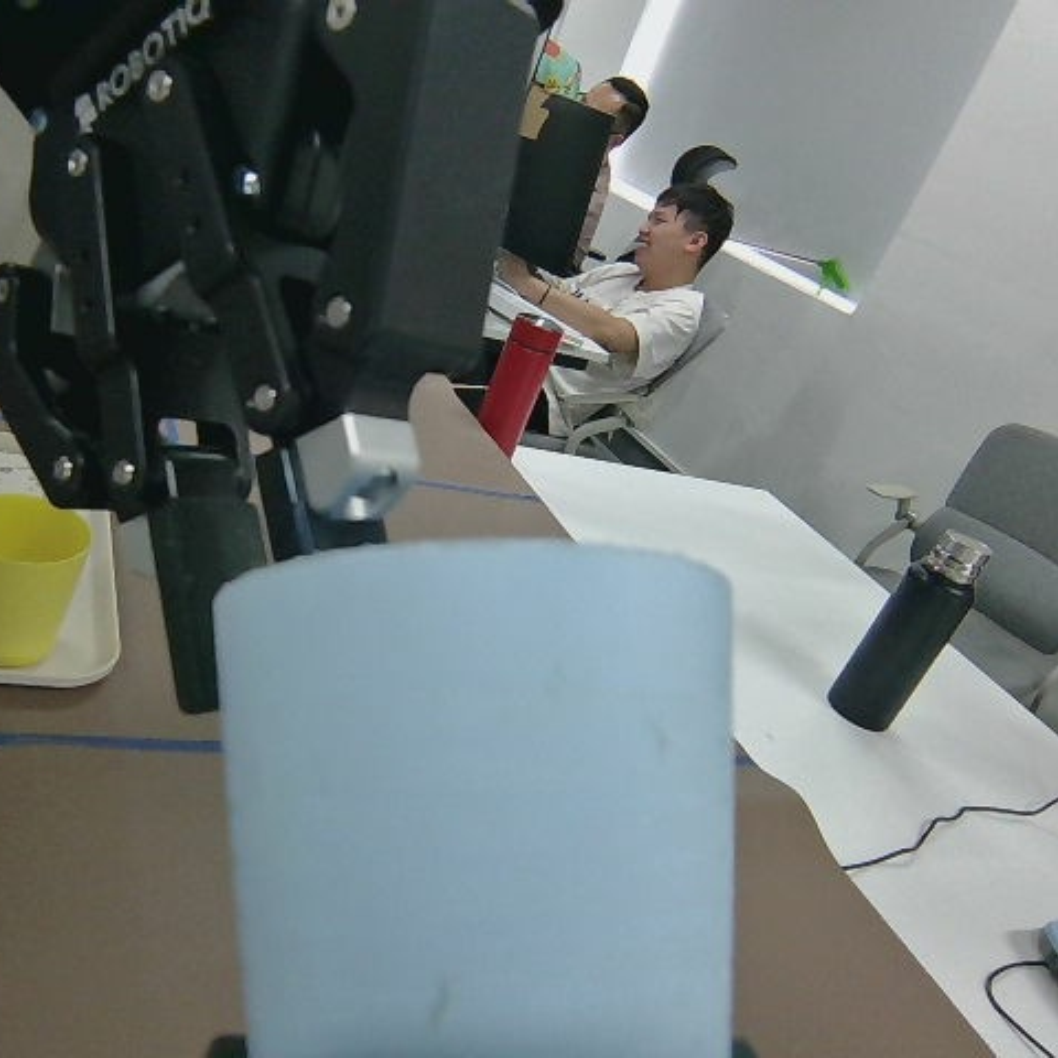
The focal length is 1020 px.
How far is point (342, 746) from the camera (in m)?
0.105
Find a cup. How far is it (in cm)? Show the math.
Position in the image: (5, 611)
Opposite edges: (22, 494), (22, 664)
Size in pixels = 664 - 494 = 170 px
True size ≈ 10.2 cm
Depth = focal length · true size / size in pixels = 1020 · 10.2 / 170 = 61.2 cm
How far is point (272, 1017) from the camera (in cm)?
11.2
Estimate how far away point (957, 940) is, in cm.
84.0
